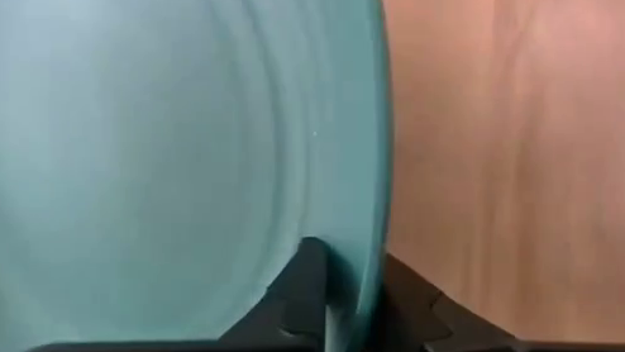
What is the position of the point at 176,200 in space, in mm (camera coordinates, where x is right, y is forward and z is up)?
(-44, 132, -8)

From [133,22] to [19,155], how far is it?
0.227ft

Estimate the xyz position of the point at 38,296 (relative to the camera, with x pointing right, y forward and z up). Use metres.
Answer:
(-0.103, 0.152, -0.046)

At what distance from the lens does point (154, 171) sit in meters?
0.134

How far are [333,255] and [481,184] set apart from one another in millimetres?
64

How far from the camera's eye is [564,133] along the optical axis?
123mm

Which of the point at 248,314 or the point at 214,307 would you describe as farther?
the point at 214,307

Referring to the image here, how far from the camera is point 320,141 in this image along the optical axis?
0.107 metres

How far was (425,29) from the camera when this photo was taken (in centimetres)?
14.0

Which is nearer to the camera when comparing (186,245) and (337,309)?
(337,309)

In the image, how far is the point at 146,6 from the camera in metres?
0.131

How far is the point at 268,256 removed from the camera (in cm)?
11.8

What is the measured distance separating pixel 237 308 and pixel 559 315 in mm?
98

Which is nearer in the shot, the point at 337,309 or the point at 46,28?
the point at 337,309

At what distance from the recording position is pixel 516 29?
0.424ft

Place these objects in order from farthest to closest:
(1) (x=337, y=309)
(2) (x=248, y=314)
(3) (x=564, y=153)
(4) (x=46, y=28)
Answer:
1. (4) (x=46, y=28)
2. (3) (x=564, y=153)
3. (1) (x=337, y=309)
4. (2) (x=248, y=314)

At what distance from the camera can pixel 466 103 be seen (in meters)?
0.134

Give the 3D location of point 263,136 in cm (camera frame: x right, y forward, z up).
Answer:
(-1.4, 12.0, 1.1)

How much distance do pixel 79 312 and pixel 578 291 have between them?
167mm

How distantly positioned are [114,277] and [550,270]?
143 mm

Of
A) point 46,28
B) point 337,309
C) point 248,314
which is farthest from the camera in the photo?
point 46,28

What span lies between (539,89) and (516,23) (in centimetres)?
2.2

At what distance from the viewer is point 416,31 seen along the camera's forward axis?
0.461 feet
